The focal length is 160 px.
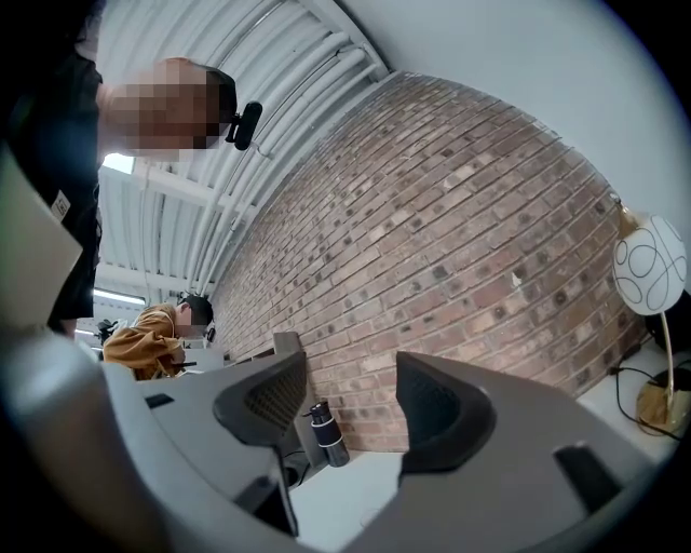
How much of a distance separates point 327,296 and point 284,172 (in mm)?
1174

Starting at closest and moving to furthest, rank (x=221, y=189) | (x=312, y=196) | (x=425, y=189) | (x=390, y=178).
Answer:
(x=425, y=189), (x=390, y=178), (x=312, y=196), (x=221, y=189)

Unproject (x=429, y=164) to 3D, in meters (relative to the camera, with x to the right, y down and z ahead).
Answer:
(0.288, -0.395, 0.485)

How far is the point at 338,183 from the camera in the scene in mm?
755

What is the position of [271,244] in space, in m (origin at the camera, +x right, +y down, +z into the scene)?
(-0.536, -0.212, 1.068)

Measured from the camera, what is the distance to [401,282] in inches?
19.49

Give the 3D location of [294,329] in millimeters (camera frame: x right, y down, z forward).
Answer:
(-270, 273, 767)

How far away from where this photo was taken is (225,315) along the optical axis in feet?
5.200

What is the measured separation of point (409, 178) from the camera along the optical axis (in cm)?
52.5

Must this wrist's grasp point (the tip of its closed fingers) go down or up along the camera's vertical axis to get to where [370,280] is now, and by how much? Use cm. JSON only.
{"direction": "up", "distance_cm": 3.5}

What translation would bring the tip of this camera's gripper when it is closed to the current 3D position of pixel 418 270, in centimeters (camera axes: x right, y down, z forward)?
(21.5, -6.6, 36.0)

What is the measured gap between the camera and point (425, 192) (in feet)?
1.585

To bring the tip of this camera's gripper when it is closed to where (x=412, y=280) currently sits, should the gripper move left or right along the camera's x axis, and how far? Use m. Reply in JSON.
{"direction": "right", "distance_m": 0.200}

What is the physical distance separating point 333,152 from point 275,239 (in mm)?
664

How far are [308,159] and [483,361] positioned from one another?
141.1 cm

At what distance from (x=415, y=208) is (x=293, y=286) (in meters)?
0.668

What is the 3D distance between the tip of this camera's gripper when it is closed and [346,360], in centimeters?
52.5

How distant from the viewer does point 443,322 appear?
400 mm

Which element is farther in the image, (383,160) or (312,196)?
(312,196)

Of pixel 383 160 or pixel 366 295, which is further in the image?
pixel 383 160

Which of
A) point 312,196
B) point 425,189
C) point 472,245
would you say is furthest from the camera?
point 312,196

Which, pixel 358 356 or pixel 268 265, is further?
pixel 268 265

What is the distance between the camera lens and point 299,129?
2.993 ft

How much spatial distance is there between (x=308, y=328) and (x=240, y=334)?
3.106 ft

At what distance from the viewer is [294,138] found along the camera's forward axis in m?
0.936

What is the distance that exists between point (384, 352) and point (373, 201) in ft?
1.804

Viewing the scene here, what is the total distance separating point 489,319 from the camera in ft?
1.082
